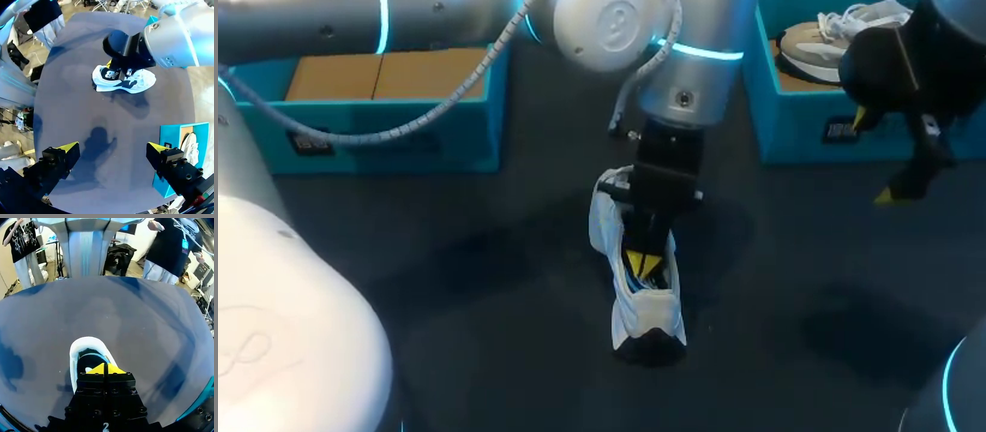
Q: Work out how far the point at (45, 153) is from the camera's viewpoint.
A: about 6.3 centimetres
Q: Work out how far the shoe @ (141, 81) is from the camera's viewpoint.
A: about 36.5 centimetres
Q: Work out how far the point at (123, 170) is from the camera's viewpoint.
A: about 36.2 centimetres
Q: Work out how far the point at (148, 183) is from the camera's viewpoint.
A: about 35.0 centimetres
Q: Work out how far the point at (87, 36) is from the camera's viewpoint.
A: about 46.6 centimetres
Q: Work out how far the point at (159, 63) is from the camera's viewpoint.
A: about 13.1 centimetres
Q: How far into the scene is the point at (150, 184), counting from the camera?
A: about 34.8 centimetres
